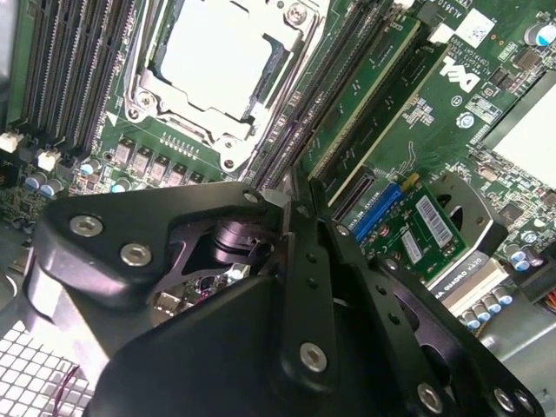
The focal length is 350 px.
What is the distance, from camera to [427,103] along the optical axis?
16.9cm

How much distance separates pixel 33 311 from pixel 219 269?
4.9 cm

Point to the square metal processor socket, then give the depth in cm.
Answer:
(217, 62), 15.8 cm

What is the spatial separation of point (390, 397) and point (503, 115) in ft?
0.52

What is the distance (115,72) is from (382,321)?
16.6 cm

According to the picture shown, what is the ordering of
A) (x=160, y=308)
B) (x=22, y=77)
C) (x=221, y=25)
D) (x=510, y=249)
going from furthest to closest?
(x=160, y=308), (x=510, y=249), (x=22, y=77), (x=221, y=25)

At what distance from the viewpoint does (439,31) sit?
0.440 feet

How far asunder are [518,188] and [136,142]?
21.3cm

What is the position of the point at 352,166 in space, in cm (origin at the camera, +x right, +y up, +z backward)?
(3.6, 1.9, -16.5)

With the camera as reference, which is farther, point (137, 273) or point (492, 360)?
point (492, 360)

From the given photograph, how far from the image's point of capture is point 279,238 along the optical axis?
11.3 cm

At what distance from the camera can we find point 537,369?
0.20 metres

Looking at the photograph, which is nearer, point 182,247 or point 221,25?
point 182,247

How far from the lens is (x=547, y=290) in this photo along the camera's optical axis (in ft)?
0.64

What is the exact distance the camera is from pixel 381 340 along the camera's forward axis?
7.8 cm

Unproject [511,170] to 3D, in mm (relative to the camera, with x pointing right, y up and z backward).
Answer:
(126, 19, -184)

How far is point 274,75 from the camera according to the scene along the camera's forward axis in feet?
0.53

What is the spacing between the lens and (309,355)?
0.07 metres

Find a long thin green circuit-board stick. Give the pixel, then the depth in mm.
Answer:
(357,95), 156 mm
